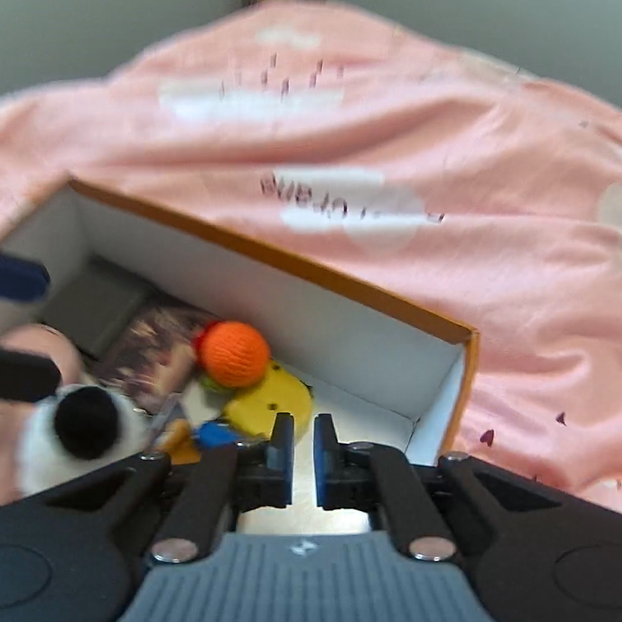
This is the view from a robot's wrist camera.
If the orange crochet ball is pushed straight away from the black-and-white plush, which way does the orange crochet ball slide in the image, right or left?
right

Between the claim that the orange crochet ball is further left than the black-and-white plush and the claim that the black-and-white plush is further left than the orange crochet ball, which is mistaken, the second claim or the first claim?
the first claim

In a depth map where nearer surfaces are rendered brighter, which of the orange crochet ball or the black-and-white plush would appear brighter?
the black-and-white plush

